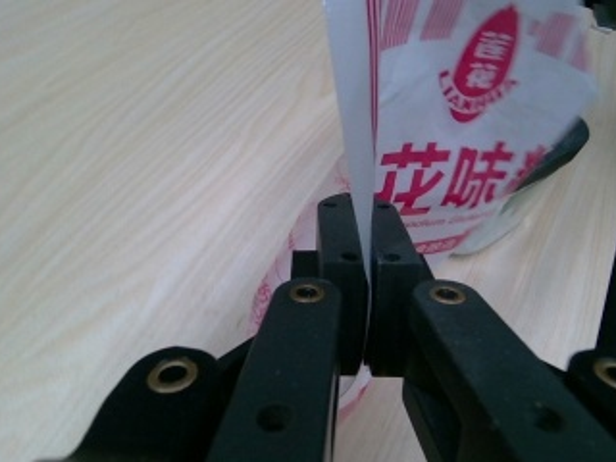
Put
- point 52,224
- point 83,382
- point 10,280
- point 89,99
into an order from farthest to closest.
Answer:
point 89,99 → point 52,224 → point 10,280 → point 83,382

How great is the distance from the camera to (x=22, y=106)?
1.073 ft

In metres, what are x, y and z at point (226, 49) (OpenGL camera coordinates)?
(-0.073, 0.163, -0.378)

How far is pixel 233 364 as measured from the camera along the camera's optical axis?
0.068 m

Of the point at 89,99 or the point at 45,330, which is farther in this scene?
the point at 89,99

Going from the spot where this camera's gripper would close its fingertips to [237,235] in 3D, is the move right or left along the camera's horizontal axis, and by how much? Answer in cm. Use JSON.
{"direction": "left", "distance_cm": 5.9}

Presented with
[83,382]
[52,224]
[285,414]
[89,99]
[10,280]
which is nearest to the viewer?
[285,414]

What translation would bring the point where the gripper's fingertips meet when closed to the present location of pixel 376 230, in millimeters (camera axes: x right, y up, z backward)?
(1, 2, 17)

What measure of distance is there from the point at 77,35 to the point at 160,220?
231 millimetres

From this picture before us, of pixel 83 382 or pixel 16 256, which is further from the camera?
pixel 16 256

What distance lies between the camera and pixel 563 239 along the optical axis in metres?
0.273

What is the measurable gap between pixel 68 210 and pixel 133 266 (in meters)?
0.065

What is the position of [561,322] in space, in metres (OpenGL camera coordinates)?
(0.150, -0.054, -0.239)

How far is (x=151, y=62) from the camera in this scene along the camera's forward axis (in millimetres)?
363

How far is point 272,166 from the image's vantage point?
0.987 feet

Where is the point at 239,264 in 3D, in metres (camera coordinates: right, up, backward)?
(-0.041, -0.020, -0.255)

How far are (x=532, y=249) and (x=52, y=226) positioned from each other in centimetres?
30.7

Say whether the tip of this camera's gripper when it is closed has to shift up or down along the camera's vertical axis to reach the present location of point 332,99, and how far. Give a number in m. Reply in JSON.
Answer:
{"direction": "up", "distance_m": 0.111}

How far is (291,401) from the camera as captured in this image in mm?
52

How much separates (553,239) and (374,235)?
9.27 inches

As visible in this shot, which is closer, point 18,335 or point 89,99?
point 18,335

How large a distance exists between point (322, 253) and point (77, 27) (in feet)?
1.372

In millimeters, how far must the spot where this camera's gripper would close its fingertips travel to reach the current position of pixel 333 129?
228

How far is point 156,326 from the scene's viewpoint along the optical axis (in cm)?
23.2

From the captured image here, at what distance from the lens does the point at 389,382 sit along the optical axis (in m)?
0.218

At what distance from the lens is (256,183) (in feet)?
0.955
